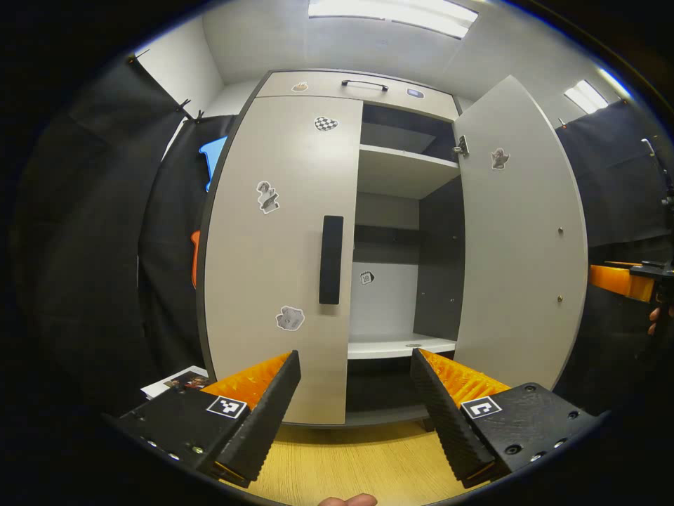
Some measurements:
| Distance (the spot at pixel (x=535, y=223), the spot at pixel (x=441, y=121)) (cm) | 38.4 |
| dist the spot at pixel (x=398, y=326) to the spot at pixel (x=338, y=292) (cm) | 47.2 |
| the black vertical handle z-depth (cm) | 32.3 |
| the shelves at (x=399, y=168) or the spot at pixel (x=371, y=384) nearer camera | shelves at (x=399, y=168) |
